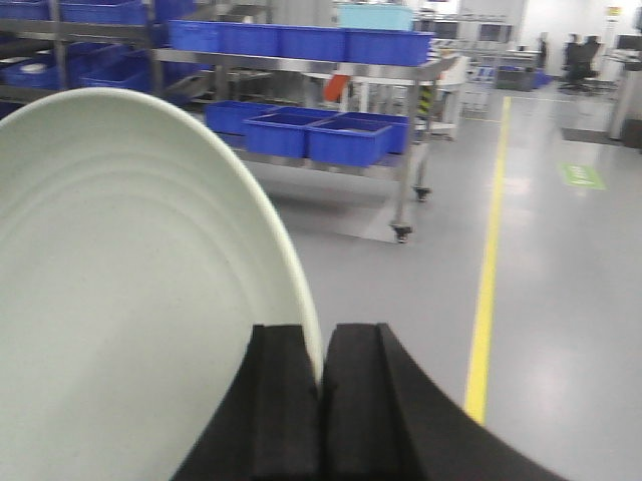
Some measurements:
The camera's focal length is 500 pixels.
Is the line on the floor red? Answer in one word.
No
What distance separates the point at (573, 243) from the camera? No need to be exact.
Roughly 256 cm
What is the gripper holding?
The dark gripper appears to be holding a smooth, rounded, whitish object.
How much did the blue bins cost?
I can't tell from the photo what the blue bins cost.
